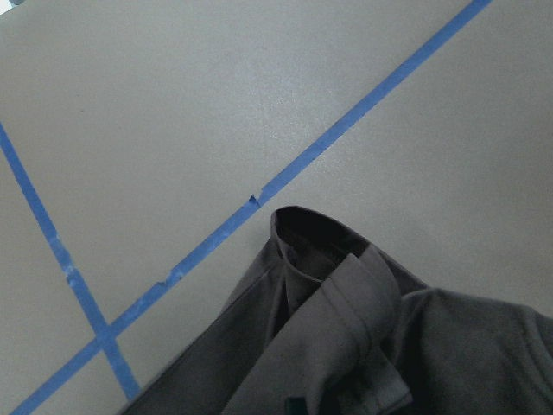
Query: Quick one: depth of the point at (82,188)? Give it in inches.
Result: The depth is 12.3 inches.
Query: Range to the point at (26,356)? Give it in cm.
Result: Roughly 26.6 centimetres from the viewpoint.
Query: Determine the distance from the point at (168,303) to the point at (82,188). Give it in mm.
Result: I get 129 millimetres.
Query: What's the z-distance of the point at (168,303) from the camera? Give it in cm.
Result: It's 25.2 centimetres away.
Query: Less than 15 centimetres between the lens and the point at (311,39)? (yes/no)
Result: no
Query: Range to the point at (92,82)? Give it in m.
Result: I'd estimate 0.361 metres.
